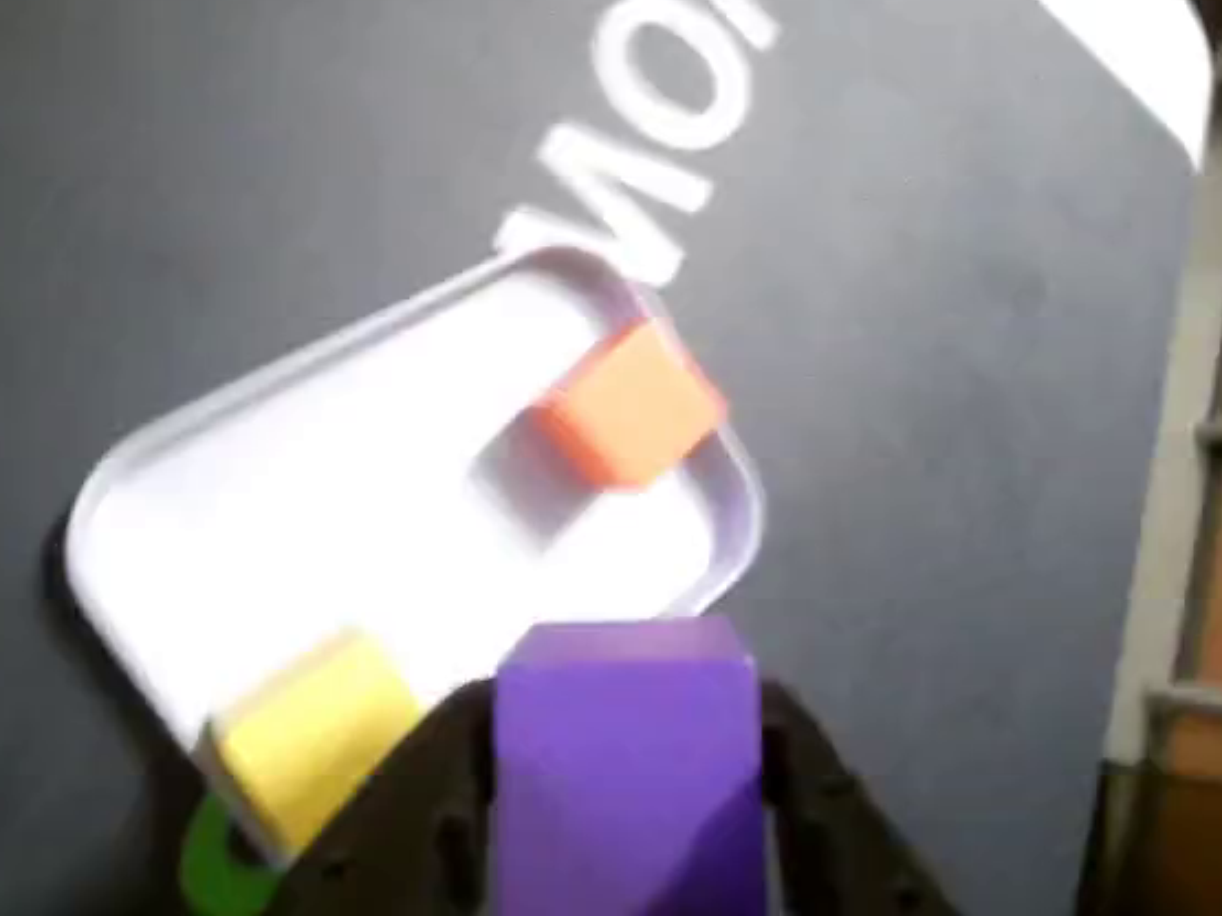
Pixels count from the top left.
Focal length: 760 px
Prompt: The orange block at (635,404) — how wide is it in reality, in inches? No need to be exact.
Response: 1 inch

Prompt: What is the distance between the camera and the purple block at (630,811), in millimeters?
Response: 87 millimeters

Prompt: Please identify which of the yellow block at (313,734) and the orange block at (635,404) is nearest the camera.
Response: The yellow block

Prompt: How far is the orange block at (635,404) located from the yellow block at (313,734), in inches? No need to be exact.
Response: 3 inches

